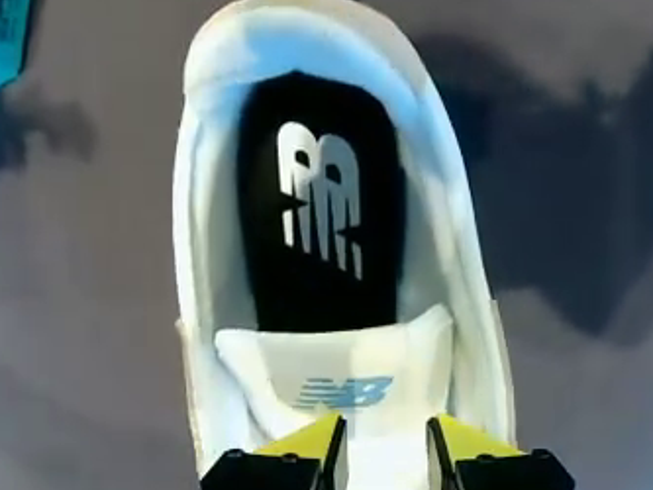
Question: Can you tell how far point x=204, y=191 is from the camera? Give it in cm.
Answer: 11.3

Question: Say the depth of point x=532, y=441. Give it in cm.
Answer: 20.5

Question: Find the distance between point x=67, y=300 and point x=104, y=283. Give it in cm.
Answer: 3.6

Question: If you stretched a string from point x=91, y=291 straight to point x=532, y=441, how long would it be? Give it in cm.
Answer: 27.7

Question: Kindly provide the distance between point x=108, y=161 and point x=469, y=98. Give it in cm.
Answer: 18.7

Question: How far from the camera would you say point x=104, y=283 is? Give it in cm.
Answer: 21.2

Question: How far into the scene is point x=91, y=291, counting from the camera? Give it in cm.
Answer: 21.4

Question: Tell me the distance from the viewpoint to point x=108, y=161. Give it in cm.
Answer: 19.9

